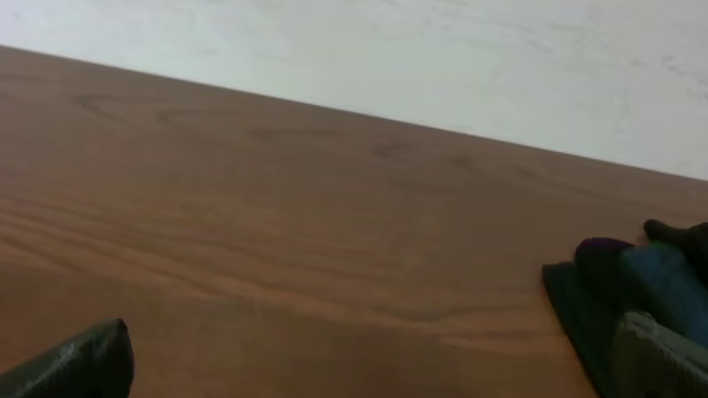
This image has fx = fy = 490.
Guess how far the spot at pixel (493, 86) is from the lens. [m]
0.567 m.
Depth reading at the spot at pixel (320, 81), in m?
0.584 m.
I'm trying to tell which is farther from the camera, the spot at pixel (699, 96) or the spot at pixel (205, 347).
The spot at pixel (699, 96).
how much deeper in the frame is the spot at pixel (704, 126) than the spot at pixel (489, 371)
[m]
0.258 m.
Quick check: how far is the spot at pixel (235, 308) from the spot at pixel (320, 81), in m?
0.341 m.
